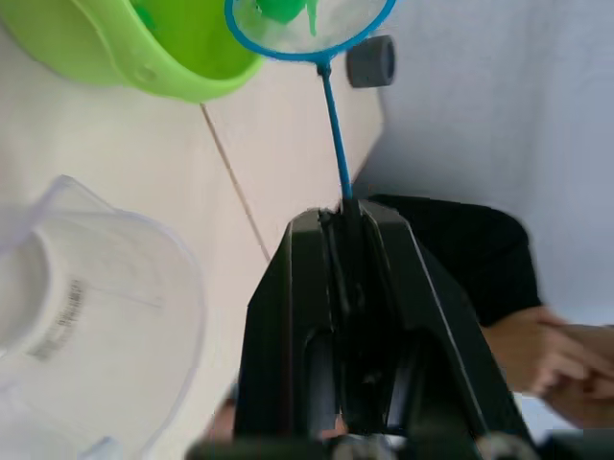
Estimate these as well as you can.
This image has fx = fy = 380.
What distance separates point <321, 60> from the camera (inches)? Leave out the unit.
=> 6.0
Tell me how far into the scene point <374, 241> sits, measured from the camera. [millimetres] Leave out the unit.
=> 70
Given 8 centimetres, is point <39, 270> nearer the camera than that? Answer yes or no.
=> No.
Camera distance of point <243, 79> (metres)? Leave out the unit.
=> 0.167
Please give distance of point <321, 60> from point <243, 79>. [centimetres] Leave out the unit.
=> 3.8
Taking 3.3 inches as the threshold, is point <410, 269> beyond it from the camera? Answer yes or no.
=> No.
